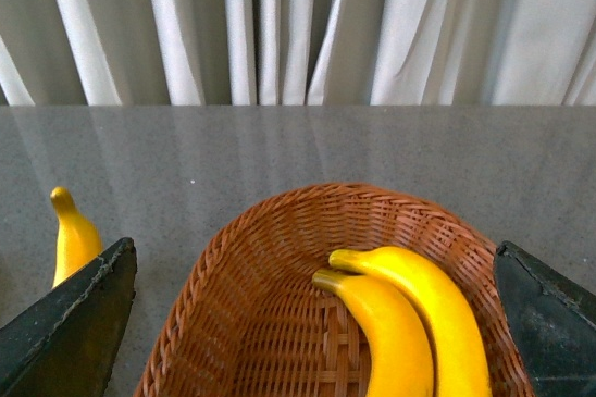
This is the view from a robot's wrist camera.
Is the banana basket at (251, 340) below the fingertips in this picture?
Yes
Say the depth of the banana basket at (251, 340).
Approximately 32.8 cm
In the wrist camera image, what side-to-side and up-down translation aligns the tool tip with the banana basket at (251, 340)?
3.0 cm to the left / 21.6 cm down
